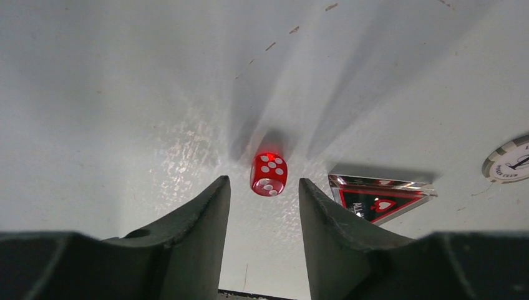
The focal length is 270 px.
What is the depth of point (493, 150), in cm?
15.2
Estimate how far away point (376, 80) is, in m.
0.119
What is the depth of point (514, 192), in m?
0.181
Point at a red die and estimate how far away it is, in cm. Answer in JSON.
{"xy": [269, 165], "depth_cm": 14.4}
